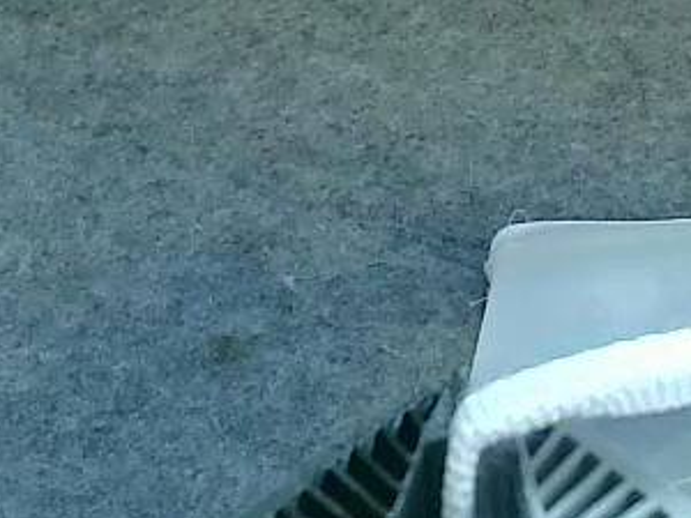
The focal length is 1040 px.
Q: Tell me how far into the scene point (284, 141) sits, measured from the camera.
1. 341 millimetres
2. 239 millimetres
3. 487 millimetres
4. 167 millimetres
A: 1
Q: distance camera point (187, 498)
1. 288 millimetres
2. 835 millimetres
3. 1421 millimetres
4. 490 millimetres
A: 1
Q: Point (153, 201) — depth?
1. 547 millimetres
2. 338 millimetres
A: 2
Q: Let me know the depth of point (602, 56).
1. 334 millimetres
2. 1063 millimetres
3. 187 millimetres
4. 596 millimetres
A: 1
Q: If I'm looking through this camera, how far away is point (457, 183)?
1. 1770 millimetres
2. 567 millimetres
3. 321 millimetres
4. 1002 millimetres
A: 3
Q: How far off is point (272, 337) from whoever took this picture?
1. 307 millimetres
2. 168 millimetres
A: 1
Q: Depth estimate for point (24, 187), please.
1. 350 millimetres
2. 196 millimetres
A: 1
